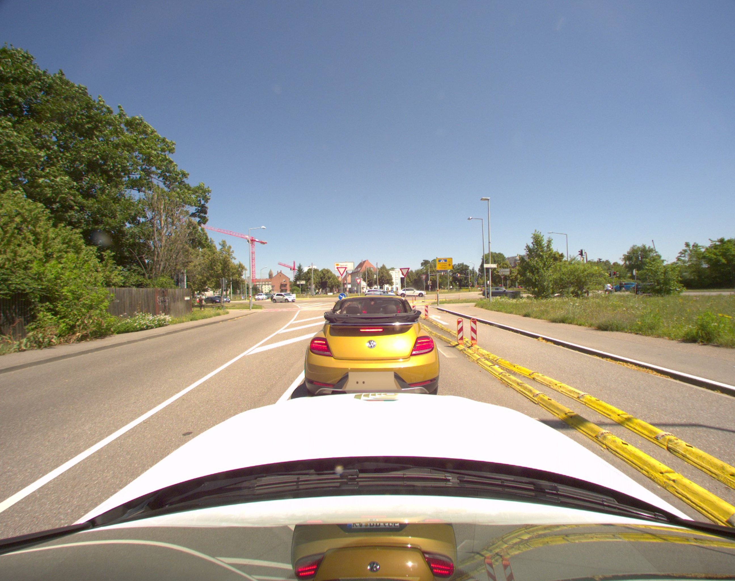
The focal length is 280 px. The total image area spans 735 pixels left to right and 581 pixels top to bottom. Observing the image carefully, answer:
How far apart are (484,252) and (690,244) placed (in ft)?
142

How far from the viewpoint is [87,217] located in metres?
15.1

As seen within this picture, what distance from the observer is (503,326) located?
1068cm

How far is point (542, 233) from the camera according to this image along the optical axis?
22980 mm

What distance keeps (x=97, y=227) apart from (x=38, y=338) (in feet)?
29.5

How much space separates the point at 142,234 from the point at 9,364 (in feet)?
40.3

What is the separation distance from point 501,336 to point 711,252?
6159 centimetres

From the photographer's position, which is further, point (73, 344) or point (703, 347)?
point (73, 344)

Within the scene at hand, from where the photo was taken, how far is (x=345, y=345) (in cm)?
347

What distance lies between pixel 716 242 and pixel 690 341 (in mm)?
59730

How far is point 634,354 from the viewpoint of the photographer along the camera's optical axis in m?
5.71

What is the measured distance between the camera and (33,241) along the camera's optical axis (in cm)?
1092

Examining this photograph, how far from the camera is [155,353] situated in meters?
7.92

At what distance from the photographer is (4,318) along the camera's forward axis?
8.48 m

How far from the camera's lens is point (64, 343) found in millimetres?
9320

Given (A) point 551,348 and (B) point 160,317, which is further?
(B) point 160,317

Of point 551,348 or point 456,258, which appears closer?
point 551,348

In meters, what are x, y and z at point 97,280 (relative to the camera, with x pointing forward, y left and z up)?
(12.11, 12.10, 0.34)

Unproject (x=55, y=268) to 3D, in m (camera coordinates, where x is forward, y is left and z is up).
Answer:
(9.75, 11.24, 0.70)

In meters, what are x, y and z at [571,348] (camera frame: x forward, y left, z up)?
(6.91, -5.01, -1.48)

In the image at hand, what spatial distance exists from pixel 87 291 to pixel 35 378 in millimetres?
6742

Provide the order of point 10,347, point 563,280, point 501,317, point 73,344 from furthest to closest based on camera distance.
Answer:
point 563,280 > point 501,317 > point 73,344 > point 10,347

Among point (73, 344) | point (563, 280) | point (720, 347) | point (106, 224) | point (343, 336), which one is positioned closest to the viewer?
point (343, 336)
